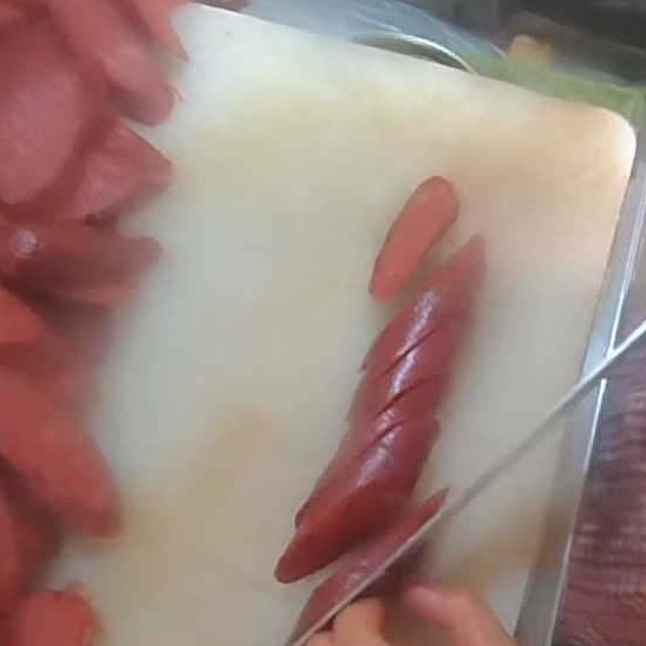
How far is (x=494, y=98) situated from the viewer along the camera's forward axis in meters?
0.428

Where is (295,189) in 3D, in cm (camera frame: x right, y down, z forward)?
(-1.6, -7.5, 40.3)

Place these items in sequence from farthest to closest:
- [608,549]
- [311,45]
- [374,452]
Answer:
[311,45], [608,549], [374,452]

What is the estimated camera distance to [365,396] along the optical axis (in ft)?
1.061

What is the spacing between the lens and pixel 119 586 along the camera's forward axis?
31.7 centimetres

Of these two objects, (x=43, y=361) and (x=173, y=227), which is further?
(x=173, y=227)

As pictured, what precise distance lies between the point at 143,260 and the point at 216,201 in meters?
0.054

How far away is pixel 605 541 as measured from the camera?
0.365 meters

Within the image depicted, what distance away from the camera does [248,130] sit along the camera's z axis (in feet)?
1.375

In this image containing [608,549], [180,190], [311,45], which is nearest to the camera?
[608,549]

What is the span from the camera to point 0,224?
34.9 centimetres

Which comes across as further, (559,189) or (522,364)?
(559,189)

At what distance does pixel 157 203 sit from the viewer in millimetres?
394

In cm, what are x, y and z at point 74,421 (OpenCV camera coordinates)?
(-12.0, 4.8, 33.4)

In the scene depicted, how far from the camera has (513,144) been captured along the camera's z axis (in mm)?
416

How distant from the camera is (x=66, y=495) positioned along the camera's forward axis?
0.314 meters

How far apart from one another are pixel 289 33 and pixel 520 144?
160 mm

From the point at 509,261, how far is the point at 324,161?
119mm

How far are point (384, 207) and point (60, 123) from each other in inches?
7.00

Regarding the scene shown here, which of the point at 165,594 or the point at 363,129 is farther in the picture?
the point at 363,129

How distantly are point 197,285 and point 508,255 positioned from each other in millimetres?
168

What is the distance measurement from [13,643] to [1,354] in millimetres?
129

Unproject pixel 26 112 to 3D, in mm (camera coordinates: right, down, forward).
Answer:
(-156, -110, 372)
